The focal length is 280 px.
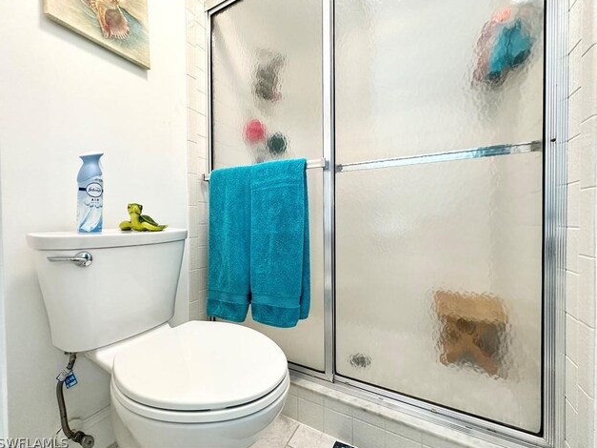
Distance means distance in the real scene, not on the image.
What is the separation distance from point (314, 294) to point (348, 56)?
92cm

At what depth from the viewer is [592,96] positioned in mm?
654

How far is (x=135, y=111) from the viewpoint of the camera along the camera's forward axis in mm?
1071

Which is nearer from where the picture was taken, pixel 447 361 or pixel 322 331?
pixel 447 361

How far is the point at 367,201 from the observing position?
1030 millimetres

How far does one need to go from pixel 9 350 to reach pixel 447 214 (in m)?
1.32

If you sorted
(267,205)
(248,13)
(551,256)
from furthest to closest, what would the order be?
(248,13) → (267,205) → (551,256)

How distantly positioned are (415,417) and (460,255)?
55 cm

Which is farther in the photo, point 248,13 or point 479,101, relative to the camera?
point 248,13

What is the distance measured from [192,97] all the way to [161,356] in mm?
1097

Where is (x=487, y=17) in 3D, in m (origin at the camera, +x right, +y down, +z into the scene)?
(0.57, -0.62, 0.85)

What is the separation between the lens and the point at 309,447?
3.22 ft

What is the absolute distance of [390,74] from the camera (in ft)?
3.24

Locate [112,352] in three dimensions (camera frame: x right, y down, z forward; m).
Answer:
(-0.52, 0.36, 0.79)

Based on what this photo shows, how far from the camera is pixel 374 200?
3.34ft

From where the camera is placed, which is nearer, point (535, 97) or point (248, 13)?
point (535, 97)

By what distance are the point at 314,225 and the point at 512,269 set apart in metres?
0.65

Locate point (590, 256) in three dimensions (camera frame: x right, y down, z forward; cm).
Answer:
(67, 7, 64)

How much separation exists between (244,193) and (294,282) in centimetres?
41

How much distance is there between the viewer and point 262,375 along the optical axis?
2.03 feet

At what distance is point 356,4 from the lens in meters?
1.03

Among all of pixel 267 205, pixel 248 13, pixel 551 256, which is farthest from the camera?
pixel 248 13

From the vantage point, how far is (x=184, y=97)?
1263 millimetres
